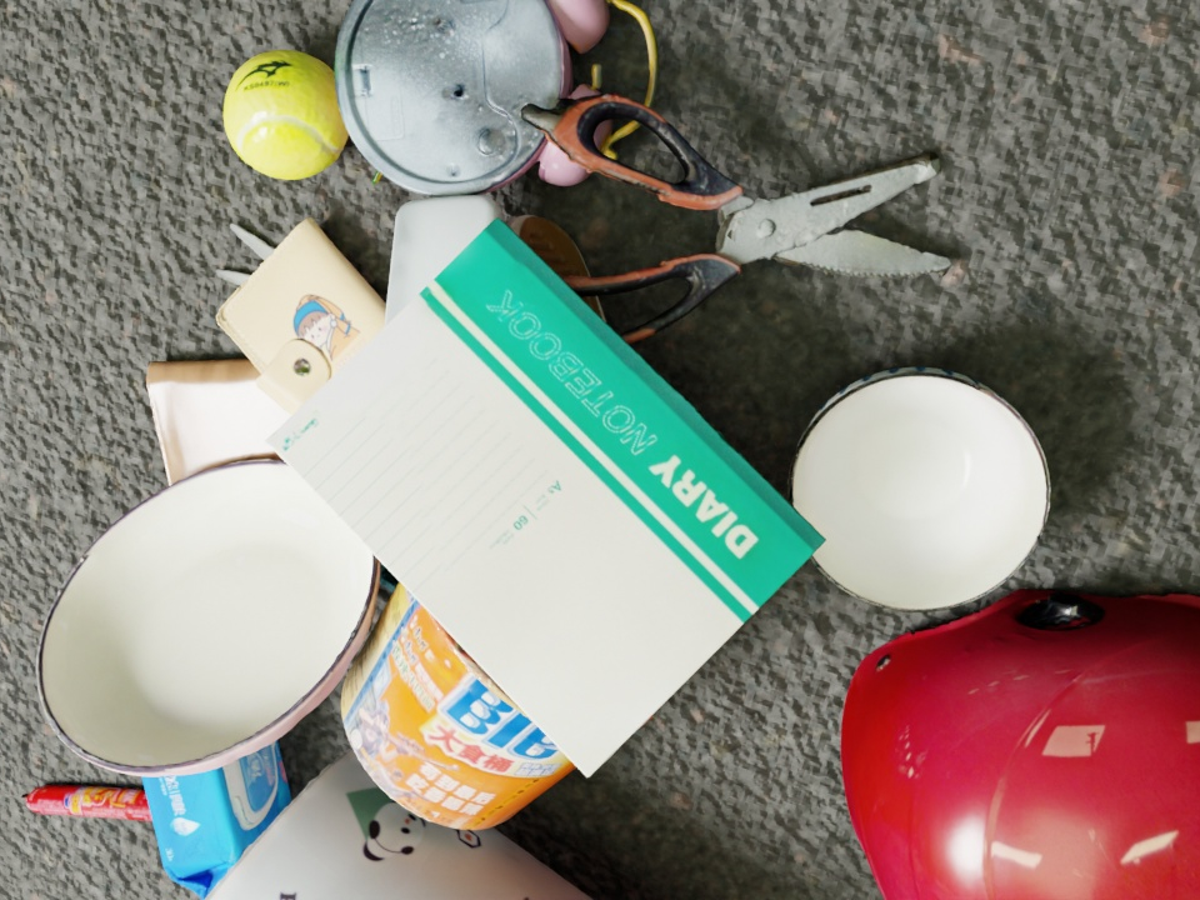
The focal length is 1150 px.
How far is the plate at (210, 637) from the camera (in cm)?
61.6
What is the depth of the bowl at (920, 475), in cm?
56.0
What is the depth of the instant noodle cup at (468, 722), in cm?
60.5
